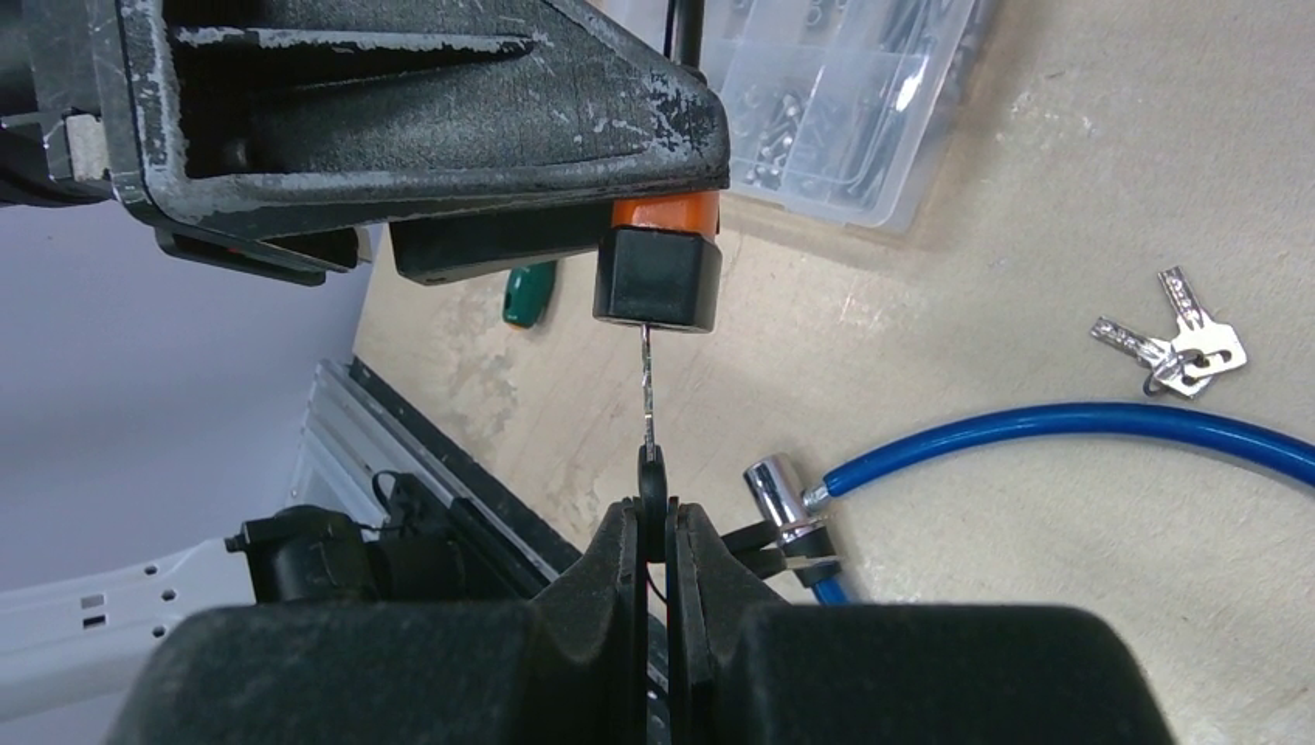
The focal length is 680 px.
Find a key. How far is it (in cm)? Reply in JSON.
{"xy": [1207, 342], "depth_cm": 23.1}
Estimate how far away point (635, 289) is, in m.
0.118
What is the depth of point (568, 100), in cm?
10.7
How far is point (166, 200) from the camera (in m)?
0.092
